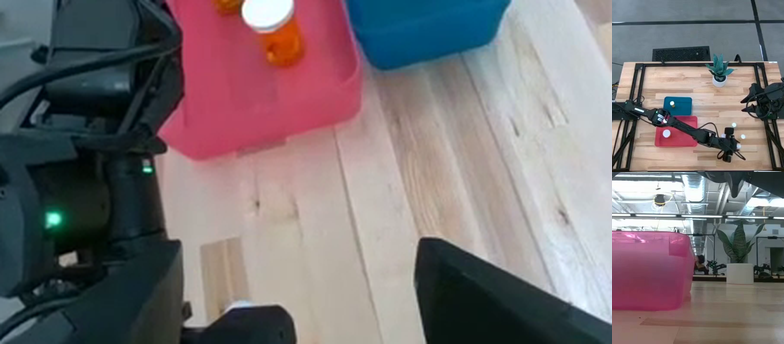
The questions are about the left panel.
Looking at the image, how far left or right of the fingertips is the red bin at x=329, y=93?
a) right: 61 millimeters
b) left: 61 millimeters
a) right: 61 millimeters

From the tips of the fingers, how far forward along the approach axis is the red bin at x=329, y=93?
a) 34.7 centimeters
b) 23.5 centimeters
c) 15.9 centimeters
a) 34.7 centimeters

